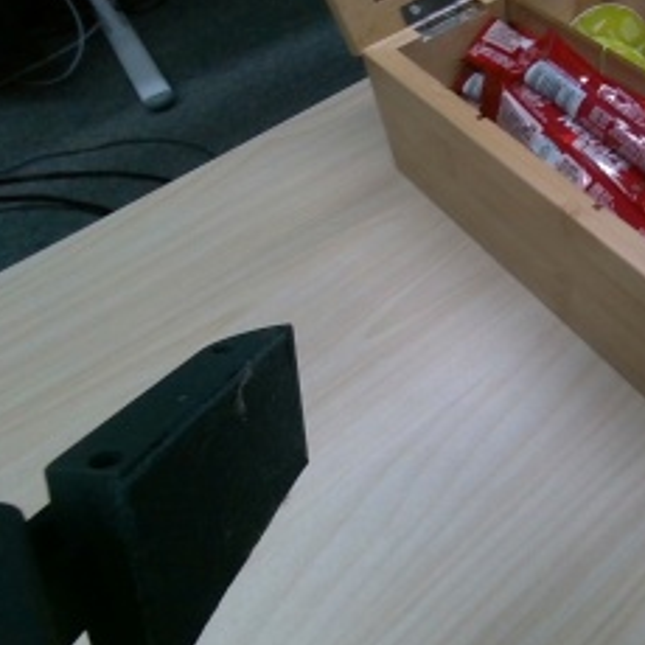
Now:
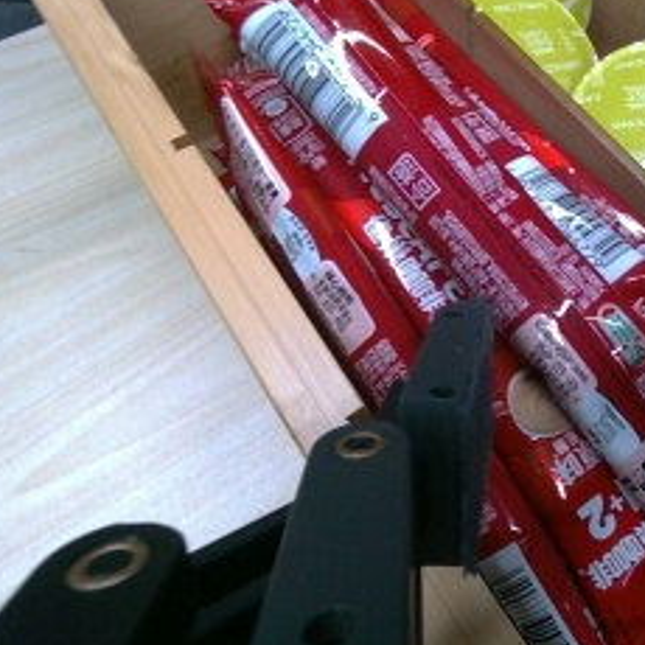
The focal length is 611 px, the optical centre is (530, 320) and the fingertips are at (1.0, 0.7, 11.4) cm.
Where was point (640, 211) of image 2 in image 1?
out of view
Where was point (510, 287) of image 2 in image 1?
out of view
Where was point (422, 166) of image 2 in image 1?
[602, 111]
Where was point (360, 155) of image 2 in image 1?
[575, 113]
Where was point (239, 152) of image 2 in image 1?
[509, 117]
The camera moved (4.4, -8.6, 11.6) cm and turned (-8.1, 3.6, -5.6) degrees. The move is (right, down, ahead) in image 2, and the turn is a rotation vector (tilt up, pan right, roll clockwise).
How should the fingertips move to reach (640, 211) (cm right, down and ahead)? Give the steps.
Match in image 1: out of view, so can't triangulate
Depth by eye ≈ 12.6 cm
Right of the camera = (x - centre x) * depth / focal length = (640 - 530) * 12.6 / 611 = 2.3 cm
Down from the camera = (y - centre y) * depth / focal length = (211 - 320) * 12.6 / 611 = -2.2 cm
From the fingertips = (right, down, depth) - fingertips = (2.3, -2.2, 12.6) - (1.0, 0.7, 11.4) = (1.3, -2.9, 1.2) cm
If I closed now, would that point be between the fingertips? no
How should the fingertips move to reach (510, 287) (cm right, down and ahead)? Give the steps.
Match in image 1: out of view, so can't triangulate
Depth by eye ≈ 11.1 cm
Right of the camera = (x - centre x) * depth / focal length = (510 - 530) * 11.1 / 611 = -0.4 cm
Down from the camera = (y - centre y) * depth / focal length = (287 - 320) * 11.1 / 611 = -0.6 cm
From the fingertips = (right, down, depth) - fingertips = (-0.4, -0.6, 11.1) - (1.0, 0.7, 11.4) = (-1.4, -1.3, -0.3) cm
If I closed now, would that point be between the fingertips? maybe
